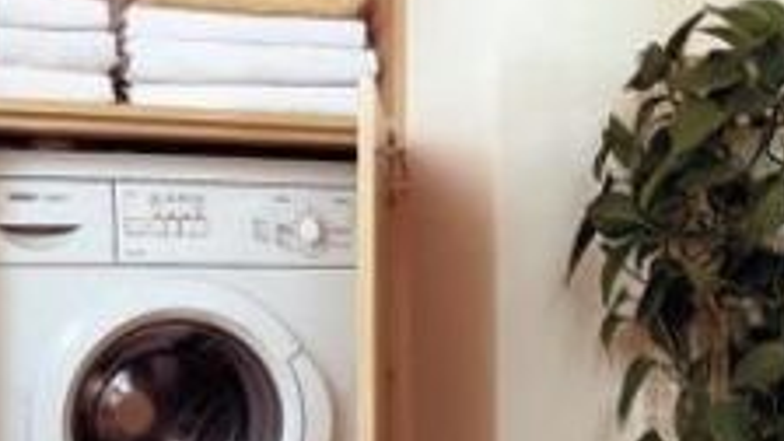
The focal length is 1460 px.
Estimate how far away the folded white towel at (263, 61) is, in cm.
205.7
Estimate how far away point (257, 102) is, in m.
2.049
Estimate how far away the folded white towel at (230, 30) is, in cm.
205.7
